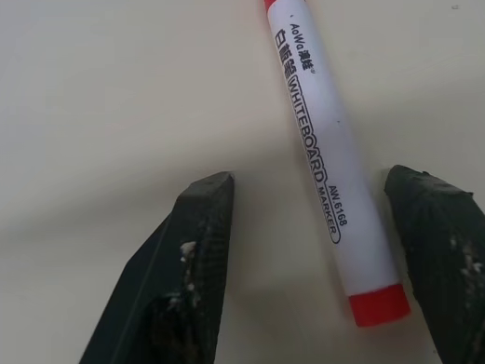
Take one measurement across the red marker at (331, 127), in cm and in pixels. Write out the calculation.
Real size ≈ 1.4 cm
Opposite edges: (300, 137), (348, 122)
Size in the image = √((348 - 300)² + (137 - 122)²) = 50 px
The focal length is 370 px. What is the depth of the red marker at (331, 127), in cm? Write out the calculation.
Distance from the camera = focal length × real size / size in the image = 370 × 1.4 / 50 = 10.4 cm
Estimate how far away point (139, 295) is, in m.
0.061
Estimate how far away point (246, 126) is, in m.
0.117
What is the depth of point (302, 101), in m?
0.108
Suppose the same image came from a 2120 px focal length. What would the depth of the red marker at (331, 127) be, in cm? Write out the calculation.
Distance from the camera = focal length × real size / size in the image = 2120 × 1.4 / 50 = 59.4 cm
